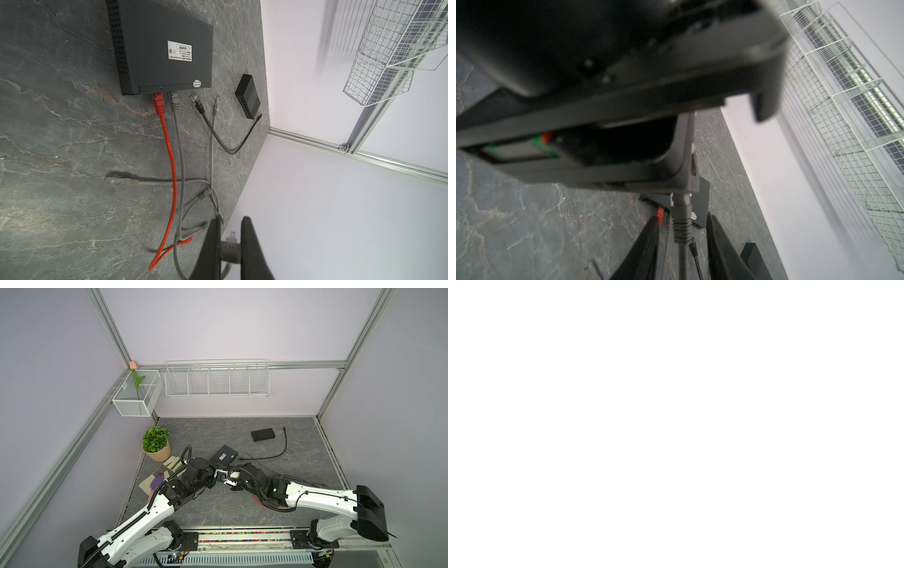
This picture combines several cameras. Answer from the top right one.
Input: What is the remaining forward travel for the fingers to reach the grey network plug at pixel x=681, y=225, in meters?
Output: 0.005 m
